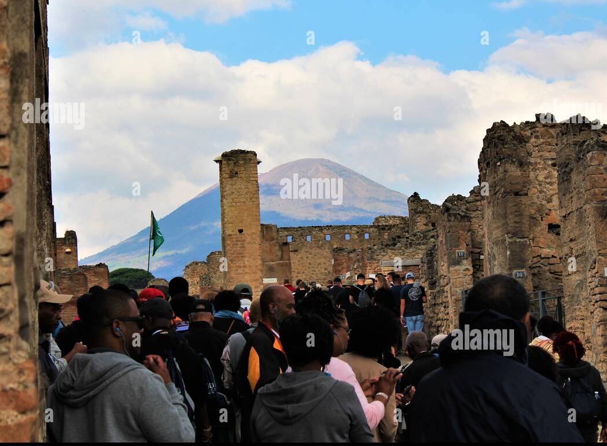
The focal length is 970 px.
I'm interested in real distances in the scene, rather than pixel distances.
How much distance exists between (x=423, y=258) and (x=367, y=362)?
60.3 feet

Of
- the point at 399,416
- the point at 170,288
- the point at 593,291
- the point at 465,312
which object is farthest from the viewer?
the point at 593,291

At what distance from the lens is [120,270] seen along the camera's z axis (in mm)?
71948

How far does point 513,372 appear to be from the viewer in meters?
3.38

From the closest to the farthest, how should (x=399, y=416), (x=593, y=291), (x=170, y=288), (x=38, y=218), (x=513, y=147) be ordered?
(x=399, y=416), (x=38, y=218), (x=170, y=288), (x=593, y=291), (x=513, y=147)

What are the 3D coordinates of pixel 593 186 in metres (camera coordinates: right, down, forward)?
(4.16, -0.53, 13.95)

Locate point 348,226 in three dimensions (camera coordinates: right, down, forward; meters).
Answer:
(2.63, 0.19, 57.39)

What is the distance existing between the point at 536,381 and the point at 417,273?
29811 millimetres

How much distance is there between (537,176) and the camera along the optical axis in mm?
20034

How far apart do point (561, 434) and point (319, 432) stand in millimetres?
1370

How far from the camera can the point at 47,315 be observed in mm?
6264

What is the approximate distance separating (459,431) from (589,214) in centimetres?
1125

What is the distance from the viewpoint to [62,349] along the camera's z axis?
6.87m

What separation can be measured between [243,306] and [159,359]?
903 centimetres

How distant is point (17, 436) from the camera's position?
12.0 ft

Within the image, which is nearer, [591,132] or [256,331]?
[256,331]

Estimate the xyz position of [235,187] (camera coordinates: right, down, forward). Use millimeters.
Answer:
(-2432, -1279, 34888)

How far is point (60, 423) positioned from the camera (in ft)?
13.9

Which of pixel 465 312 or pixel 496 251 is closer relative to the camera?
pixel 465 312

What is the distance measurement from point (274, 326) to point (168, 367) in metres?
0.91

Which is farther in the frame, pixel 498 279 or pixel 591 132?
pixel 591 132

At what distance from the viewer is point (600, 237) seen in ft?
45.5

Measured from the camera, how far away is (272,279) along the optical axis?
152ft
